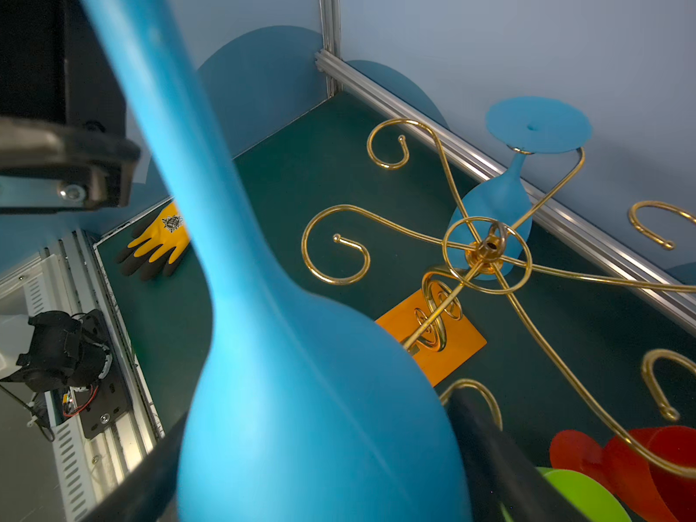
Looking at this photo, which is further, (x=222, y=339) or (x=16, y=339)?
(x=16, y=339)

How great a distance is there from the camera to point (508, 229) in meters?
0.219

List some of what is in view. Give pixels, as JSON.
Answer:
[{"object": "red glass", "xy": [649, 470]}]

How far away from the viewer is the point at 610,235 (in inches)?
20.21

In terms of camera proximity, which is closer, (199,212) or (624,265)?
(199,212)

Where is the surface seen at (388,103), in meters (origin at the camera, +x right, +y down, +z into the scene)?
(0.090, -0.335, 0.661)

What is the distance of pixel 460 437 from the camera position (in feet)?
0.289

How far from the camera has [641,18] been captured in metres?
0.348

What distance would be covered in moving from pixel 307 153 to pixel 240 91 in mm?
216

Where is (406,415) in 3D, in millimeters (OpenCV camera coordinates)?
(13, 32, 70)

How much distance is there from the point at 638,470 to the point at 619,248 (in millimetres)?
311

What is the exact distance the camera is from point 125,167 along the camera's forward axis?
3.70 inches

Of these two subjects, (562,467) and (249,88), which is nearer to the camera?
(562,467)

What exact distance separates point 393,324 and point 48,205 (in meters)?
0.464

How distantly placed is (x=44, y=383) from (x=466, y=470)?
1.841 feet

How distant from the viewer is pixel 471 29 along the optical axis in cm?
49.2

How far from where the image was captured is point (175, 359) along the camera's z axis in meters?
0.500

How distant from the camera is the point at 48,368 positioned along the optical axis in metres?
0.372
